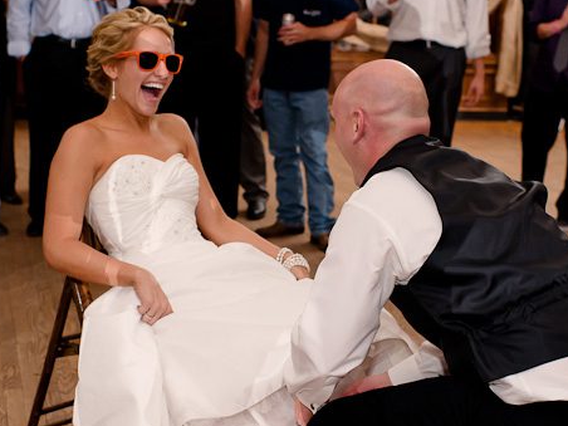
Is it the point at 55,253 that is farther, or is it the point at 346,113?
the point at 55,253

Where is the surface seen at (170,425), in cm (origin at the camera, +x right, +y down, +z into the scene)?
(-24, 44, 221)

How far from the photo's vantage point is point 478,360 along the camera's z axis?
1.68 m

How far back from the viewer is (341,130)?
1861 mm

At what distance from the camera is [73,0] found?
5040 mm

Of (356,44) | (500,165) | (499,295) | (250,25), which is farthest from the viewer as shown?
(356,44)

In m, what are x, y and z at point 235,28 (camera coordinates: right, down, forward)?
(-0.23, -0.88, 5.17)

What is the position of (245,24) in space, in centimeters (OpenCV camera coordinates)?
(-18, -90, 518)

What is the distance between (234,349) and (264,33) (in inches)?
131

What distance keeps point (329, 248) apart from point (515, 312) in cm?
31

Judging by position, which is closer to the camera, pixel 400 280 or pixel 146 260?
pixel 400 280

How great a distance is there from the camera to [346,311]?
1679mm

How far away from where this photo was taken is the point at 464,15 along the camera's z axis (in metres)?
5.27

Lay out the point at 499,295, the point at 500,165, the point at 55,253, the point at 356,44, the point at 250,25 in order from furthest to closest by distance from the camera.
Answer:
1. the point at 356,44
2. the point at 500,165
3. the point at 250,25
4. the point at 55,253
5. the point at 499,295

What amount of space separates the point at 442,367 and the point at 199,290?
0.77 meters

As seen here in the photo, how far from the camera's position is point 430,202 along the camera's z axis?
169 cm

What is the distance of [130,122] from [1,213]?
125 inches

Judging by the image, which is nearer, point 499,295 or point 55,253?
point 499,295

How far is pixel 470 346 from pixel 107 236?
1264 millimetres

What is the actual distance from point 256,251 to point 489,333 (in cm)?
107

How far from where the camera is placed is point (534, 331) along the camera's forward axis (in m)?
1.68

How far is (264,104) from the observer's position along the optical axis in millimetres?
5371

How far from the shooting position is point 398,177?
1712mm
